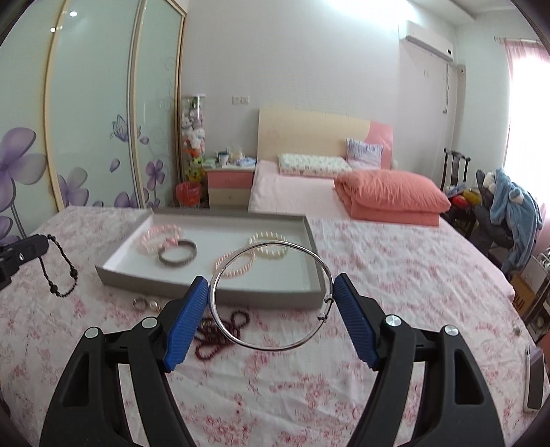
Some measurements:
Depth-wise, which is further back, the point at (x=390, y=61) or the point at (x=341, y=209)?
the point at (x=390, y=61)

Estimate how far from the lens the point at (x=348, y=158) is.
6.8 feet

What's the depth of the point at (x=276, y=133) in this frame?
6.8 feet

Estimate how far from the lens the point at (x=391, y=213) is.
3.7 feet

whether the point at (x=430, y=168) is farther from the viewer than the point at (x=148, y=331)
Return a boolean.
true

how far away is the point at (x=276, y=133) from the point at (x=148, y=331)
7.3 feet

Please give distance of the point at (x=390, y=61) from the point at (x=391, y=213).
6.5 feet

